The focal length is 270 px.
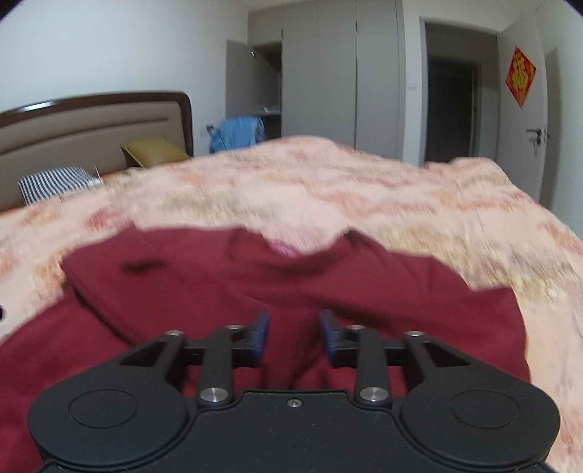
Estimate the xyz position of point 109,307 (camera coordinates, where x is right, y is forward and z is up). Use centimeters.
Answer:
(-18.7, 22.4, -5.7)

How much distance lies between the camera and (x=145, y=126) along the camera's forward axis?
5.194 ft

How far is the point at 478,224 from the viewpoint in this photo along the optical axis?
1.422 ft

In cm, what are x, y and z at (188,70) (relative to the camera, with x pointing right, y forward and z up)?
(-100.1, 200.6, 170.3)

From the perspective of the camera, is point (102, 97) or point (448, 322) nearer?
point (448, 322)

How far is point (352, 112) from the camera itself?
2455 mm

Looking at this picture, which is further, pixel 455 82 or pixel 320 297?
pixel 455 82

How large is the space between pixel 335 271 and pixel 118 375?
250 millimetres

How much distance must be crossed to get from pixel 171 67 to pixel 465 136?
13.001 ft

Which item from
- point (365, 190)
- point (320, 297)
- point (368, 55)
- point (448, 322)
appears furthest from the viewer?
point (368, 55)

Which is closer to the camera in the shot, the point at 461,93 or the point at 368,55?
the point at 368,55

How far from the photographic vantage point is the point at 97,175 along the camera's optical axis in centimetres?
131.1

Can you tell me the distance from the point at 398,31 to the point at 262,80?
1.80 metres

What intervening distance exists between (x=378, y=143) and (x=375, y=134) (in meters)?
0.10

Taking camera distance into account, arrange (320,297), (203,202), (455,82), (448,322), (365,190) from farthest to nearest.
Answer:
(455,82) > (365,190) > (203,202) > (320,297) > (448,322)

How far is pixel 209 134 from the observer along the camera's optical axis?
2507 mm

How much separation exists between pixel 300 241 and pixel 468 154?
13.925 feet

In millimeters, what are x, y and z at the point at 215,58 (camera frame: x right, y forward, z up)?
(-826, 2239, 2013)

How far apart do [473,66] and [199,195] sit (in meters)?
4.28

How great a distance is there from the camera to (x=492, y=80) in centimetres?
245.1

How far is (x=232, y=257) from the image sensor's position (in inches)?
13.23

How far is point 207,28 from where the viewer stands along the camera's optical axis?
6.529 ft

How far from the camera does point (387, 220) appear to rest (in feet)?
1.49
